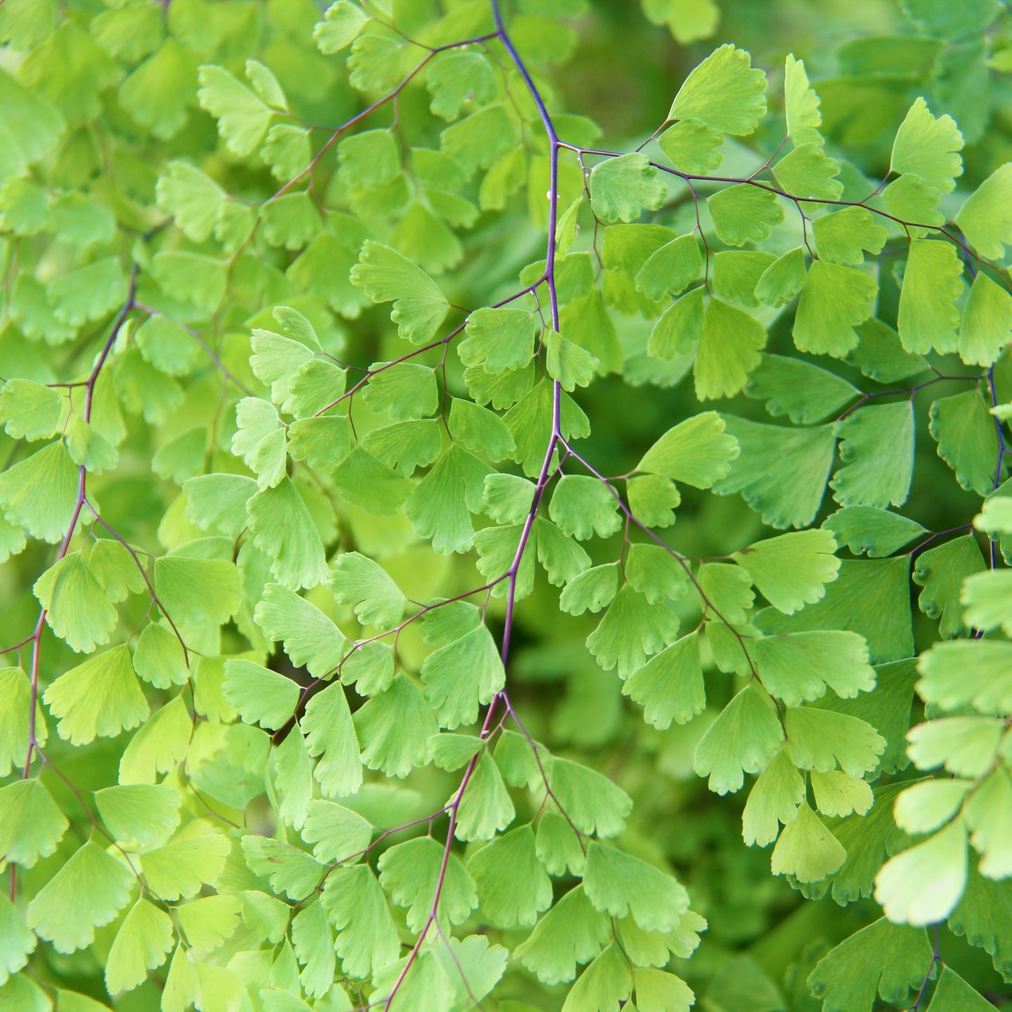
Depth estimate for the green leaflet at (859, 608), please. Use cm. Leave out the unit. 13.8
Q: distance between the green leaflet at (859, 608) and the spot at pixel (930, 178)? Use cm. Leave out the unit. 5.2
Less than 20cm between the lens and the spot at pixel (849, 669)? (yes/no) yes
Depth of the spot at pixel (930, 178) from the viewer? Use cm. Leave out the unit. 13.1
Measure how far the spot at pixel (852, 287) and the spot at pixel (800, 514) are from each other. Use cm. Leave out the unit. 2.9
What's the camera depth reading for the spot at pixel (800, 514)? Use cm. Leave out the unit. 14.3
